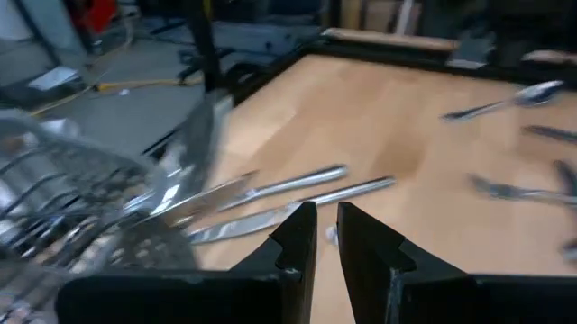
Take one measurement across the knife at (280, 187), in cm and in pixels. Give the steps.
Real size ≈ 14.1 cm
Edges: (227, 203), (347, 168)
Size in pixels = √((347 - 227)² + (203 - 168)²) = 125 px
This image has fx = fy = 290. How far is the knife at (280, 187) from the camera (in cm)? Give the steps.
Distance = focal length × real size / size in pixels = 290 × 14.1 / 125 = 32.7 cm
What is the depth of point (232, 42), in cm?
341.8
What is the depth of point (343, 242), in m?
0.089
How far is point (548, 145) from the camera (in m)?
0.352
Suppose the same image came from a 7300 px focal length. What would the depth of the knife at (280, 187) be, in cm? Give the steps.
Distance = focal length × real size / size in pixels = 7300 × 14.1 / 125 = 823.4 cm
